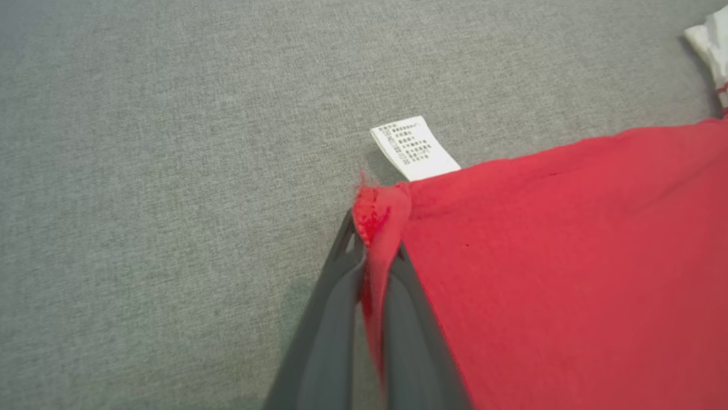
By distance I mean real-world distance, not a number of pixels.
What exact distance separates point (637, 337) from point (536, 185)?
0.075 metres

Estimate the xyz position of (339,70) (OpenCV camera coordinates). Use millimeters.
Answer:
(-13, -73, 156)

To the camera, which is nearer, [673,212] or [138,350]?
[138,350]

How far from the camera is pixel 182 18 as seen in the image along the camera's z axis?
165mm

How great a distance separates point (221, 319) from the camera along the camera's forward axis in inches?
4.65

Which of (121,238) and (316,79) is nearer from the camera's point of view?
(121,238)

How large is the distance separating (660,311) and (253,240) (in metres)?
0.181

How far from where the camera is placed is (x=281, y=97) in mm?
149

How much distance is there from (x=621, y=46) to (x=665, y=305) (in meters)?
0.158

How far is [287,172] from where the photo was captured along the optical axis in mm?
137

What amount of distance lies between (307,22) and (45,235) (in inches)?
6.67

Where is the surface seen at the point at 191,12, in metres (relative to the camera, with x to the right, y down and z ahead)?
(-0.104, -0.115, 0.167)

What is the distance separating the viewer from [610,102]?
16.2 cm

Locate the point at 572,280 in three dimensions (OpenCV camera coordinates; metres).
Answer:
(0.090, 0.033, 0.126)

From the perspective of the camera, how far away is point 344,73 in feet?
0.512

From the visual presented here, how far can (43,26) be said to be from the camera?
0.162 m

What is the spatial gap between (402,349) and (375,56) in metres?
0.151

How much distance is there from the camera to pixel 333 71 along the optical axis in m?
0.156

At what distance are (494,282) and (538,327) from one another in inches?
0.95

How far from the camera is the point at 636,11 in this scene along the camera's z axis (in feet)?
0.629

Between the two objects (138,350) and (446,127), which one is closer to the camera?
(138,350)
